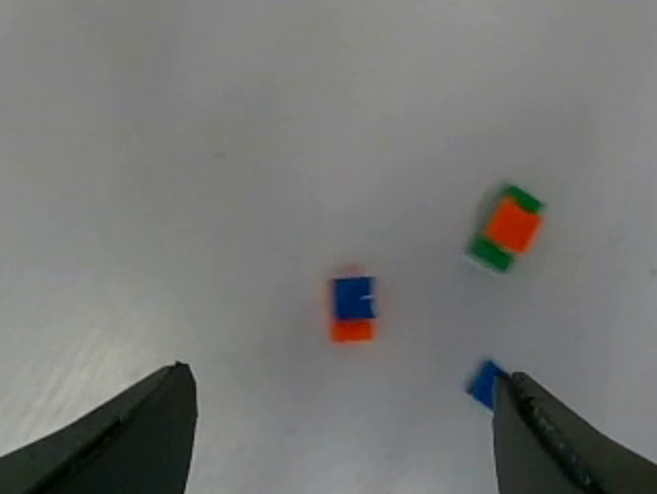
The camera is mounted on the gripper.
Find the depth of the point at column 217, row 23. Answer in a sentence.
I'd say 32 centimetres.
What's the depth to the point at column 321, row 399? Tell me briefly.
Roughly 31 centimetres.
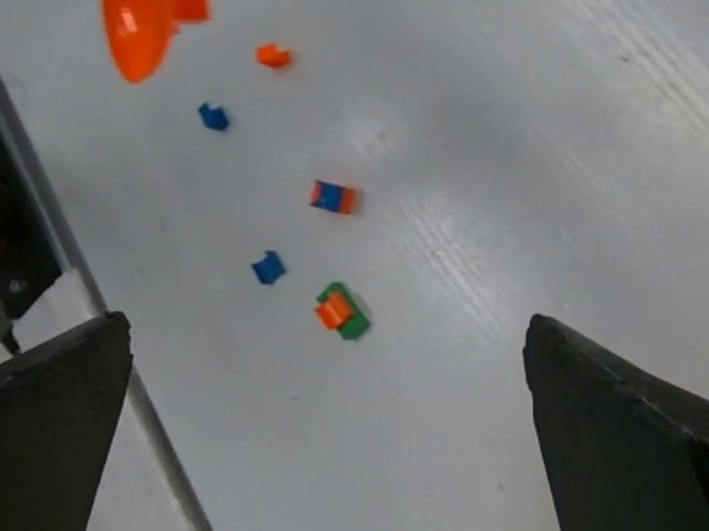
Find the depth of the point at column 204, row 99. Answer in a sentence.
I'd say 48 centimetres.
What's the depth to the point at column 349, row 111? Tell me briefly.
Roughly 42 centimetres.
